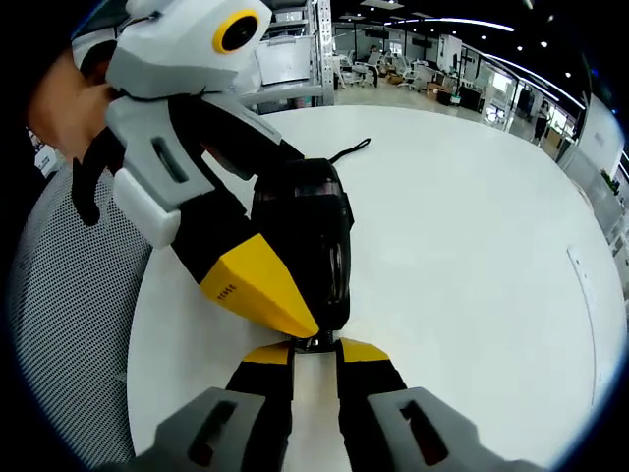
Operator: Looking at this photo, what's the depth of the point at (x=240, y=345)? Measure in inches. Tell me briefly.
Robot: The z-distance from the camera to the point at (x=240, y=345) is 4.9 in.
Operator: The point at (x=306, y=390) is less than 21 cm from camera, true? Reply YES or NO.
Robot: YES
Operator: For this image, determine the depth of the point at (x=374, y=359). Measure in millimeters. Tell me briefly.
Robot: The point at (x=374, y=359) has a depth from the camera of 79 mm.
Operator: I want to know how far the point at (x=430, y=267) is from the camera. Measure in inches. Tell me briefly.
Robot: The depth of the point at (x=430, y=267) is 5.9 in.
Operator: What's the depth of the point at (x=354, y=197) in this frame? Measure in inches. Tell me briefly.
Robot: The range from the camera to the point at (x=354, y=197) is 7.9 in.
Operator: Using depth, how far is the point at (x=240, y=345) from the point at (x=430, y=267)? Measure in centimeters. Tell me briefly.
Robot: A string stretched from the point at (x=240, y=345) to the point at (x=430, y=267) would measure 15.6 cm.
